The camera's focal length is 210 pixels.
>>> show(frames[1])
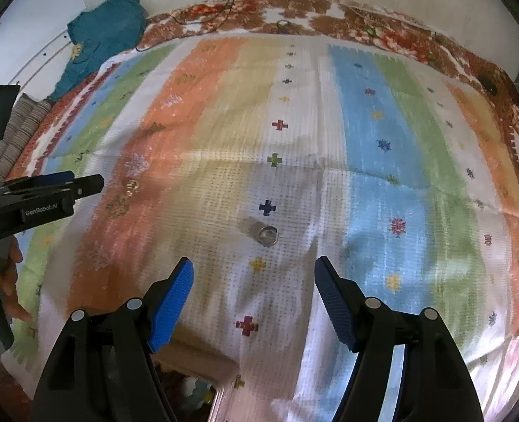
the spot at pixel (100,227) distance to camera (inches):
8.7
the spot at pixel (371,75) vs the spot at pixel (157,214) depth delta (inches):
3.7
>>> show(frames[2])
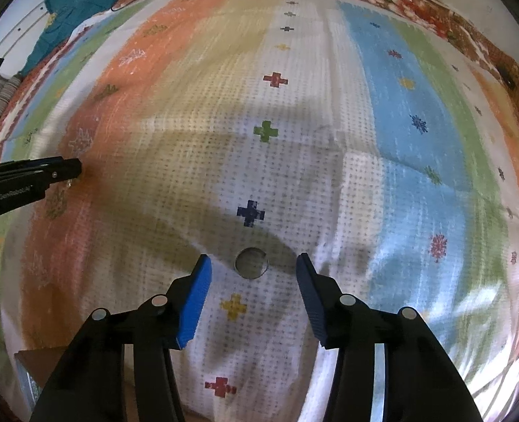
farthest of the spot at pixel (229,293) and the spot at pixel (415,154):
spot at pixel (415,154)
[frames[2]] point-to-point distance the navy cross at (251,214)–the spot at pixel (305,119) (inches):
3.2
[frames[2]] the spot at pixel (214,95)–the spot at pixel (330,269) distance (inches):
6.1
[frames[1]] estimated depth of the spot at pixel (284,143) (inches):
9.7
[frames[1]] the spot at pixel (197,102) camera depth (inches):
11.8
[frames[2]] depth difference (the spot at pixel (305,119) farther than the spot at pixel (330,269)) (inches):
1.0
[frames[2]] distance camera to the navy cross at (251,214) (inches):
5.1
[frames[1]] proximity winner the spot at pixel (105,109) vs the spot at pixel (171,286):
spot at pixel (171,286)
